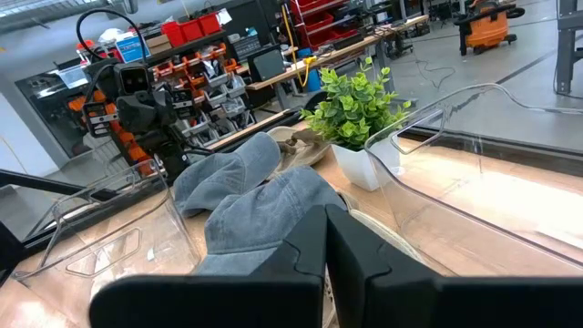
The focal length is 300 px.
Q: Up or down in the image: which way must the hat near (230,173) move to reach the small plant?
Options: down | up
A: up
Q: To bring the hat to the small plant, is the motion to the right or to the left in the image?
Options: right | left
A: right
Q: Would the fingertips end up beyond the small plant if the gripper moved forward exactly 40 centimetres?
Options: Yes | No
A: Yes
